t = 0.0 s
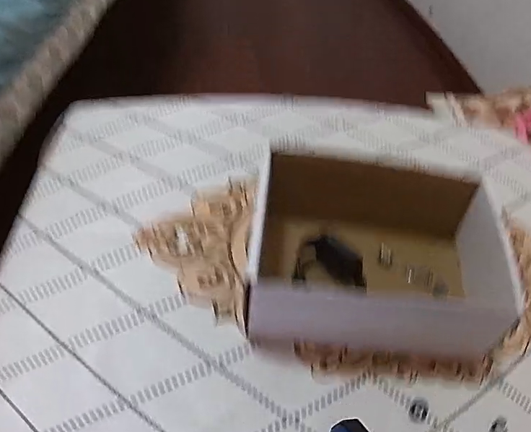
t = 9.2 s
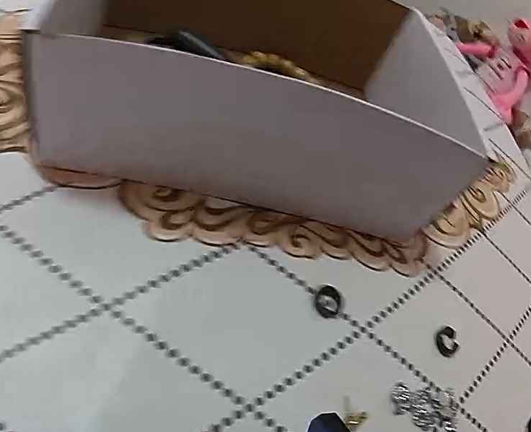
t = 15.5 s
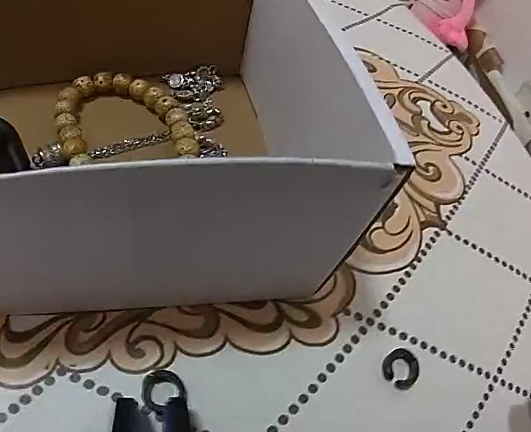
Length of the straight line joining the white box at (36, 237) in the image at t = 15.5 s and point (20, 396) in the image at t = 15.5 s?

The distance is about 0.058 m.

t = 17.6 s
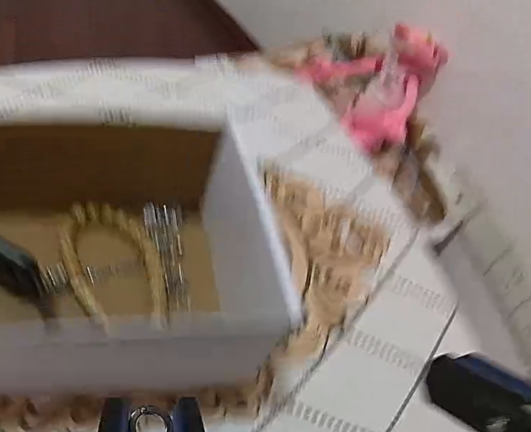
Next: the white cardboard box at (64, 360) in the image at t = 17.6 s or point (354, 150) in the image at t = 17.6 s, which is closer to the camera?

I'd say the white cardboard box at (64, 360) in the image at t = 17.6 s.

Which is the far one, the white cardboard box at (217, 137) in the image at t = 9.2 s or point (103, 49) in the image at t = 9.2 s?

The white cardboard box at (217, 137) in the image at t = 9.2 s is the more distant one.

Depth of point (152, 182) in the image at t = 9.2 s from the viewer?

Roughly 0.181 m.

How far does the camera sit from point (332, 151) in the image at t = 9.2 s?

The depth is 0.166 m.

